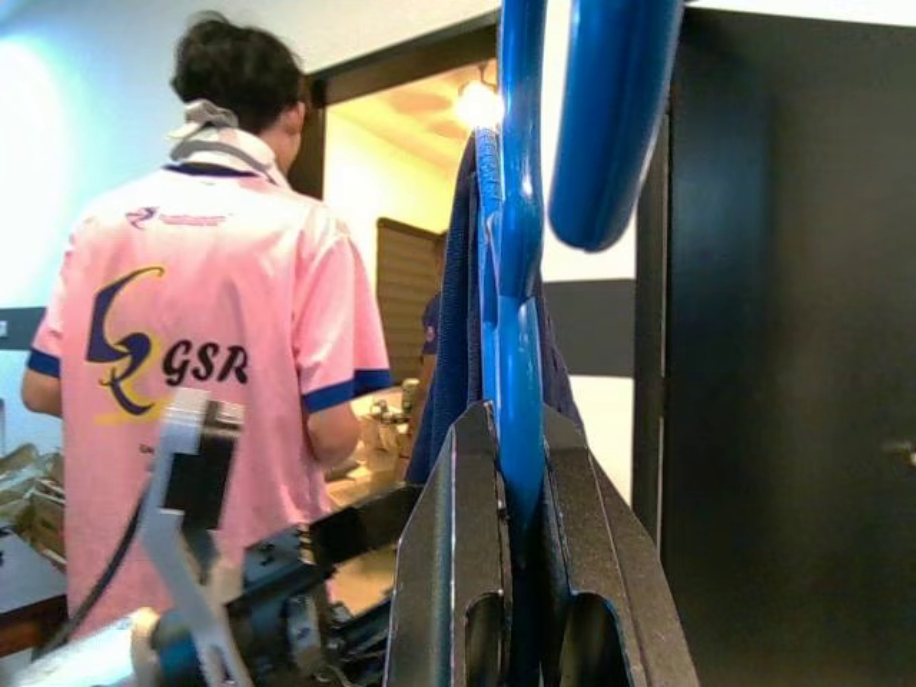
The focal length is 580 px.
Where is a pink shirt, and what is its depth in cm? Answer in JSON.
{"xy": [202, 372], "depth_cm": 80.7}
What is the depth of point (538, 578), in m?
0.071
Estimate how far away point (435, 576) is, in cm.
6.5
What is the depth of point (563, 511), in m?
0.072
